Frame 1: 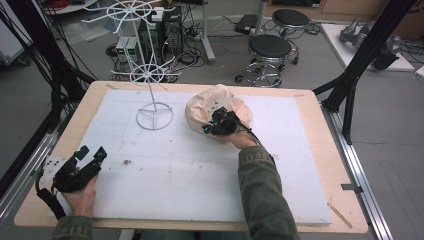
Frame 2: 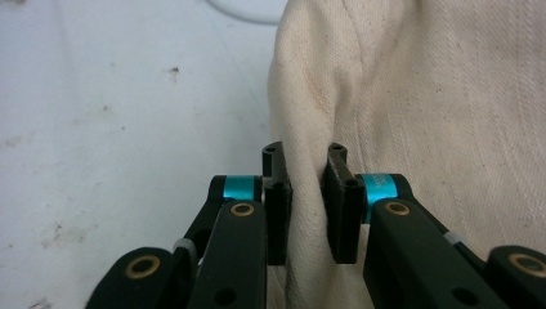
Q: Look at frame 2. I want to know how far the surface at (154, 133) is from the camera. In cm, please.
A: 17.4
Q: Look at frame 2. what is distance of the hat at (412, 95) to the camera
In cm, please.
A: 15.4
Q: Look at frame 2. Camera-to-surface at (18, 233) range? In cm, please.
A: 14.4
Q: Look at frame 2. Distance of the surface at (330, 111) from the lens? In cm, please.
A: 10.6
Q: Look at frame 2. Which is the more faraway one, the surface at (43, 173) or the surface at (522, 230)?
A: surface at (43, 173)
